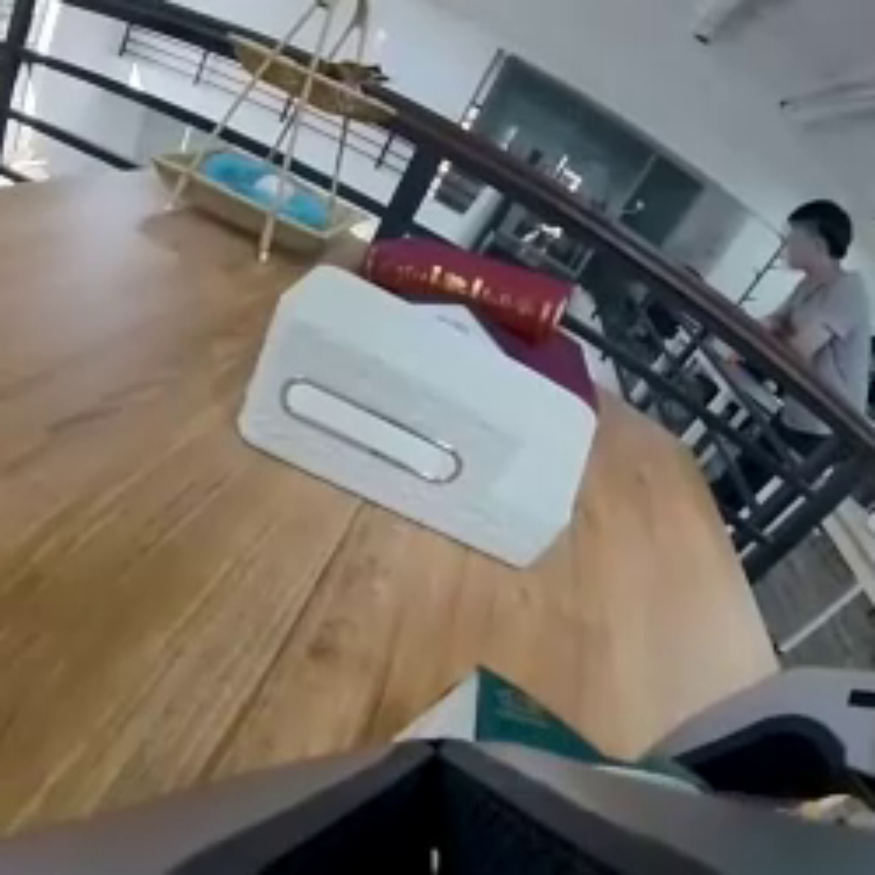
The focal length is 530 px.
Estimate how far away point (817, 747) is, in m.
0.154
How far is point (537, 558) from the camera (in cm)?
42.9
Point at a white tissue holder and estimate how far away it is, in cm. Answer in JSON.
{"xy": [411, 411], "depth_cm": 33.3}
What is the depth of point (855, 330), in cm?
160.5
